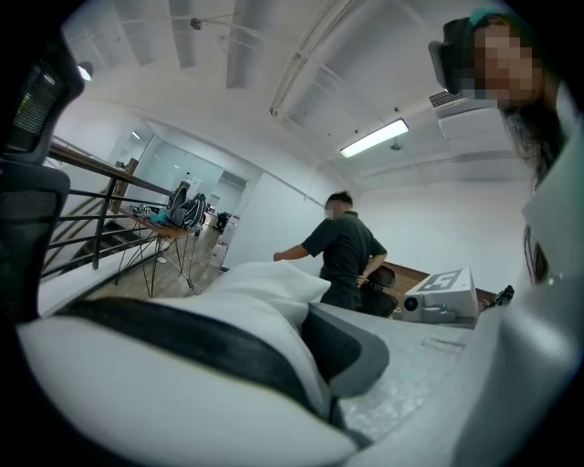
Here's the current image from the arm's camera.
How far is the surface at 191,170 to the surface at 182,191?
A. 3.00m
B. 1.75m
Answer: A
How far does the surface at 269,217 lie from the point of view of this shot?
A. 1.82m
B. 5.89m
C. 2.70m
D. 3.99m
Answer: C
Please report the distance between the lens and the surface at 211,185.
A. 6.88m
B. 1.80m
C. 0.92m
D. 3.52m
Answer: D
Quick check: how far is the surface at 189,150 from the surface at 269,217?
A. 3.21m
B. 5.68m
Answer: A
